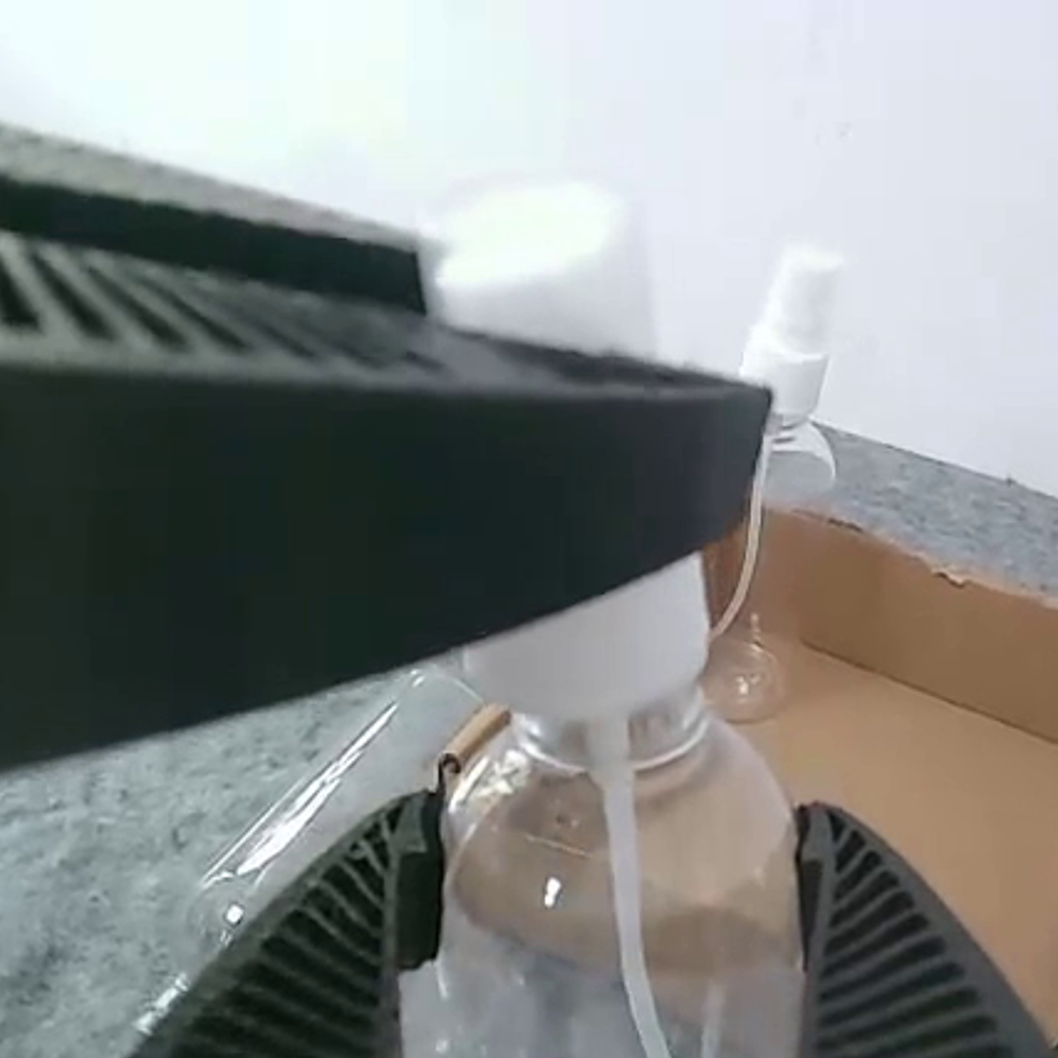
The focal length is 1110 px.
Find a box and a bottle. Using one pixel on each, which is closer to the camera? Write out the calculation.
Box: at (987, 719), depth ≈ 37.2 cm
Bottle: at (620, 967), depth ≈ 11.8 cm
Depths: 11.8 < 37.2
Closer: bottle
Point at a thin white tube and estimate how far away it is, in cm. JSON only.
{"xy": [608, 737], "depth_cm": 11.2}
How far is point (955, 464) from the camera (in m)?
0.514
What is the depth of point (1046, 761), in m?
0.359
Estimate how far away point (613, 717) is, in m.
0.110
